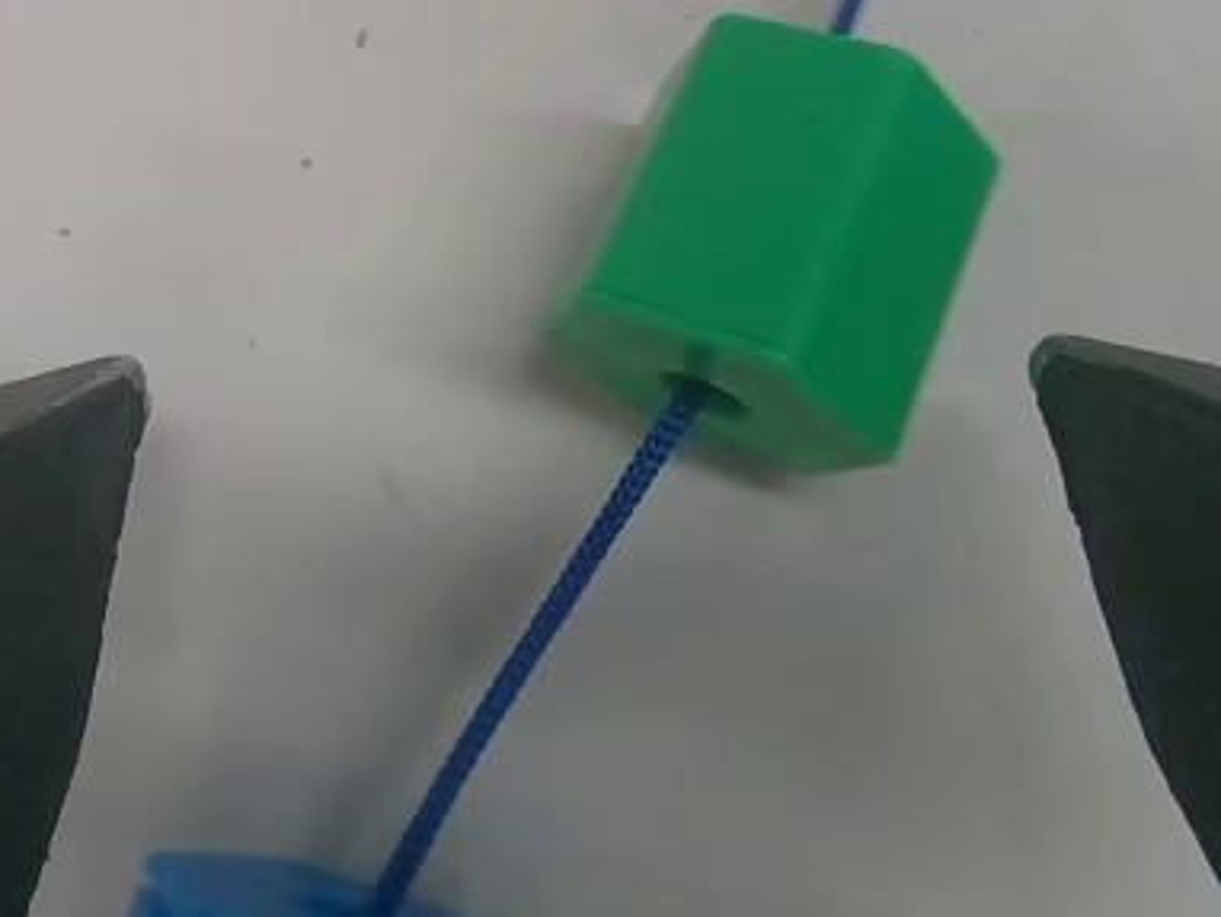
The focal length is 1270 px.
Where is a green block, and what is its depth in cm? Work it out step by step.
Pixel: (794, 222)
Opposite edges: (706, 431), (868, 42)
Size in the image = √((868 - 706)² + (431 - 42)²) = 421 px
Physical size ≈ 3.3 cm
Depth = focal length · physical size / size in the image = 1270 · 3.3 / 421 = 10.0 cm
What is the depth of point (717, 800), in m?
0.092
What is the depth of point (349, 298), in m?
0.117
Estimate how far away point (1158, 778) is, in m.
0.081
